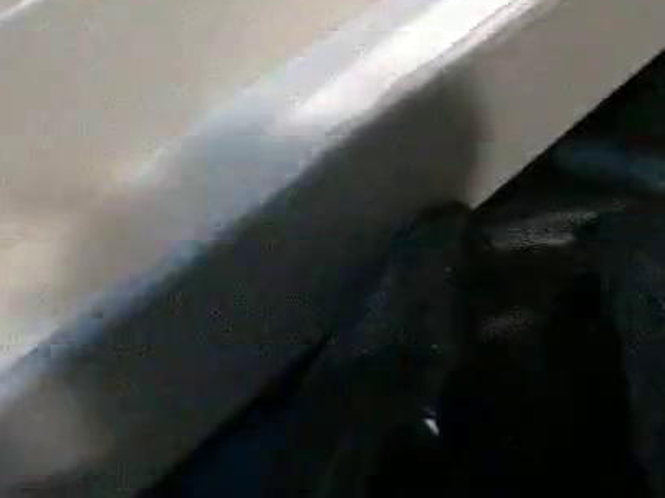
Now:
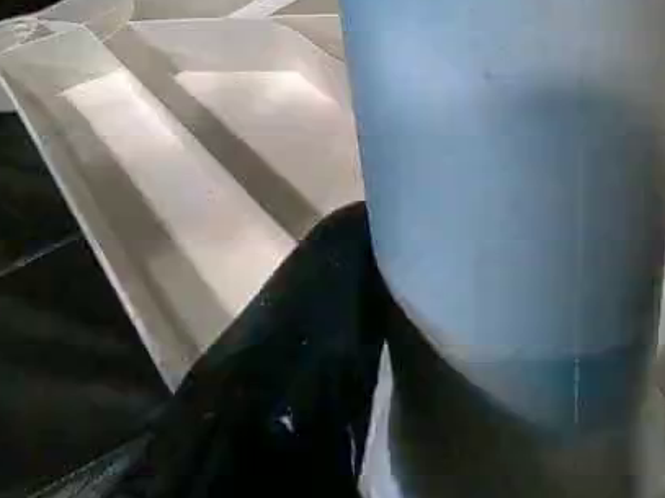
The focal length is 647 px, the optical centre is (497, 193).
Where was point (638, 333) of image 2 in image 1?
on the gripper
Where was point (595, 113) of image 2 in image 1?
moved
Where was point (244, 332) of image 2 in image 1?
on the gripper
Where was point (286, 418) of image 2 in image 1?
on the gripper
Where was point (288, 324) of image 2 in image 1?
on the gripper
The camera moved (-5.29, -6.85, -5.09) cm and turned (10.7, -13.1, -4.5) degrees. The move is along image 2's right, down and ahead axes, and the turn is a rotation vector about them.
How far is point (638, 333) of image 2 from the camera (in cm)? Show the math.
Match in image 1: it moves with the camera, so can't triangulate
Depth ~ 8.7 cm
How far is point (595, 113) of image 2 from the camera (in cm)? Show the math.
Match in image 1: it moved, so can't triangulate
Depth ~ 7.3 cm
